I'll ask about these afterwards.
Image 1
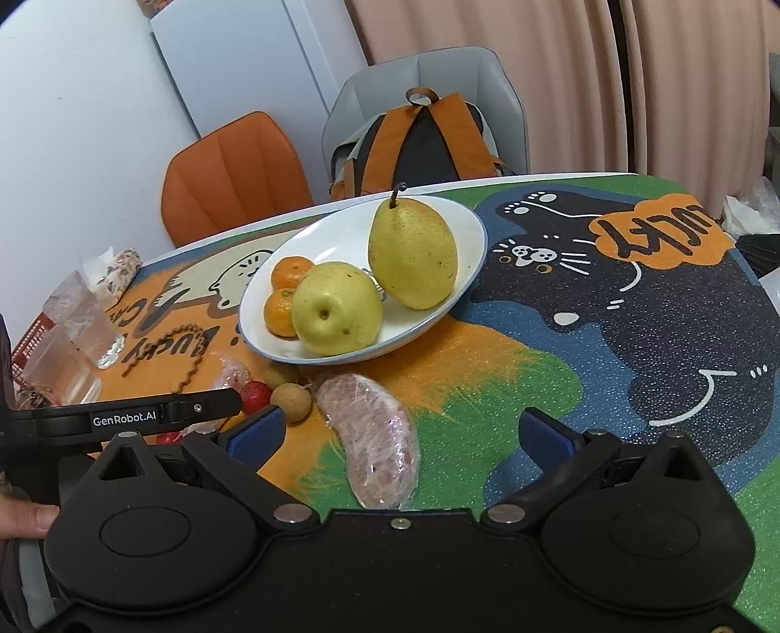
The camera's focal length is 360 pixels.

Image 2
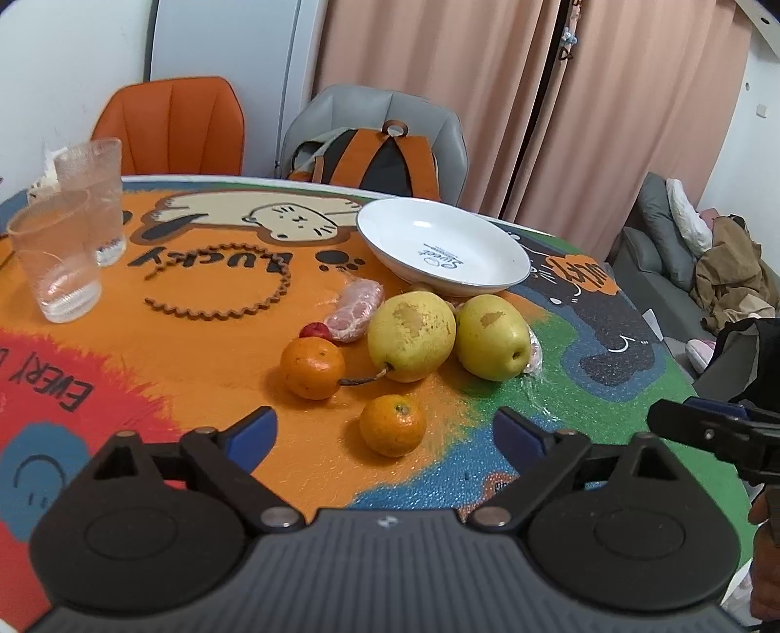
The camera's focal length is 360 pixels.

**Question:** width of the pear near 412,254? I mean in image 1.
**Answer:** Around 6.6 centimeters across.

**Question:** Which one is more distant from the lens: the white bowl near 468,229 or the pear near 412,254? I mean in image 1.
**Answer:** The white bowl, it's more distant.

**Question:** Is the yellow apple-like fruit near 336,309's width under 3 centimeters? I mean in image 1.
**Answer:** Nope

